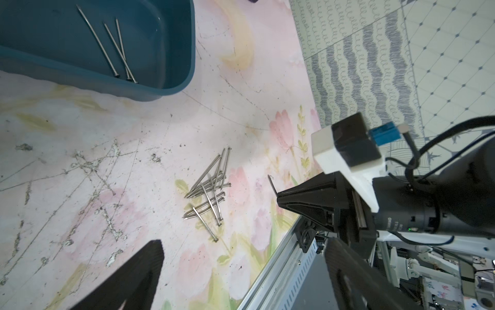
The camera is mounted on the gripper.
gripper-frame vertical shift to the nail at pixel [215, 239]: Down by 15 centimetres
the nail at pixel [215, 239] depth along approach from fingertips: 12 centimetres
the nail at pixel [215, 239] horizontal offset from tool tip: Left by 5 centimetres
